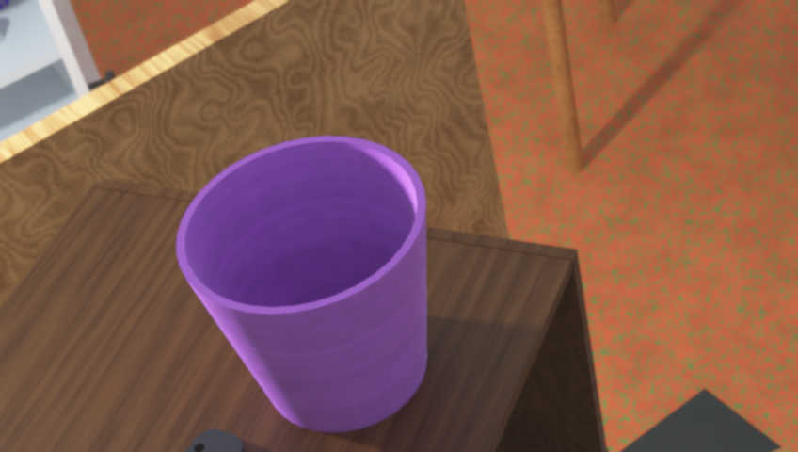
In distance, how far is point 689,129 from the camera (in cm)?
238.8

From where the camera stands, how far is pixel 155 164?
3.550 ft

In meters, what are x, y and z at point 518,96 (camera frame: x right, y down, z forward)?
(0.198, -0.215, 2.527)

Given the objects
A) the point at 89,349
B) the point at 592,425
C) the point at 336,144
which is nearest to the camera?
the point at 336,144

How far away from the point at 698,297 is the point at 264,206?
5.388 feet

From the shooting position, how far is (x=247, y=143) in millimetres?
1123

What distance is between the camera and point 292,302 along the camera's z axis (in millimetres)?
581

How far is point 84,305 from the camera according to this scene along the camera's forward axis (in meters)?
0.625

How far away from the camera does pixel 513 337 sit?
568 mm

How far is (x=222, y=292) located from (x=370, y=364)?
63 mm

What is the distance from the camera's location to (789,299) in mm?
2094

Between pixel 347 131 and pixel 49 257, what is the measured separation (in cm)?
54.4

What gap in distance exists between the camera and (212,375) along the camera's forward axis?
58.3 centimetres

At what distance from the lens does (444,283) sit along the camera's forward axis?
59.5 centimetres

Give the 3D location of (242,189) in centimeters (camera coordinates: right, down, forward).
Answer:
(-5.7, -1.3, 55.1)

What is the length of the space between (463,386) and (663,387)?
151.4cm

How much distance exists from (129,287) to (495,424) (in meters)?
0.176

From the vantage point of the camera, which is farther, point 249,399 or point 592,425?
point 592,425

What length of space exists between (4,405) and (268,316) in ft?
0.510

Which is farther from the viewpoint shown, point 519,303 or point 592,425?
point 592,425

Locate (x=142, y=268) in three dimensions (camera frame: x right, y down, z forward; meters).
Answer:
(-0.107, 0.018, 0.635)

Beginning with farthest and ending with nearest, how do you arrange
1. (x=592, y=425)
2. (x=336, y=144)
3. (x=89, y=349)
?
1. (x=592, y=425)
2. (x=89, y=349)
3. (x=336, y=144)
